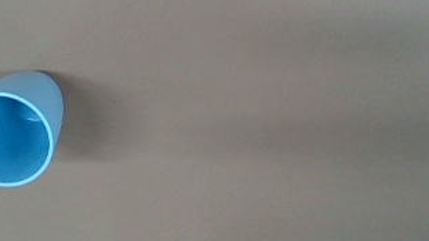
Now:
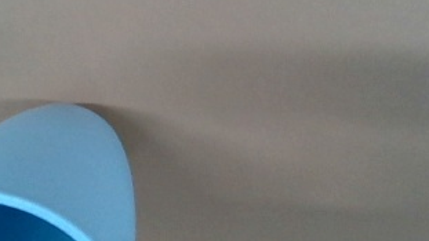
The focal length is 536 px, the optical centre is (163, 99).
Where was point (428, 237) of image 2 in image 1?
[209, 127]
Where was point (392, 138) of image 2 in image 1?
[183, 79]
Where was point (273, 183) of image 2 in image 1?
[130, 105]
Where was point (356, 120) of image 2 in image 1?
[165, 71]
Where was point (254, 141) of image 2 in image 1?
[118, 85]
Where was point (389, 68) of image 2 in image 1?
[177, 45]
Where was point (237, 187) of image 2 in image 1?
[113, 108]
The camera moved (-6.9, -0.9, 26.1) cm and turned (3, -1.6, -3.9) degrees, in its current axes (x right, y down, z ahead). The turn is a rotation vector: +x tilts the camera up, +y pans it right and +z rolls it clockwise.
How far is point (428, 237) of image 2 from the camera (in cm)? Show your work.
In image 1: (209, 127)
Lens distortion: small
Without the rotation = (209, 127) rotated by (-3, 1.6, 3.9) degrees = (221, 159)
Shift in x = 221 - 428 = -207 px
Pixels from centre = 221 - 163 = 58 px
Depth = (focal length * move right - pixels from centre * move ahead) / shift = (536 * (-6.9) - 58 * 26.1) / (-207) = (-3698.4 - 1513.8) / (-207) = -5212.2 / (-207) = 25.2 cm
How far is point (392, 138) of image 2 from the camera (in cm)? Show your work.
In image 1: (183, 79)
Lens distortion: small
Without the rotation = (183, 79) rotated by (-3, 1.6, 3.9) degrees = (198, 109)
Shift in x = 198 - 392 = -194 px
Pixels from centre = 198 - 163 = 35 px
Depth = (focal length * move right - pixels from centre * move ahead) / shift = (536 * (-6.9) - 35 * 26.1) / (-194) = (-3698.4 - 913.5) / (-194) = -4611.9 / (-194) = 23.8 cm
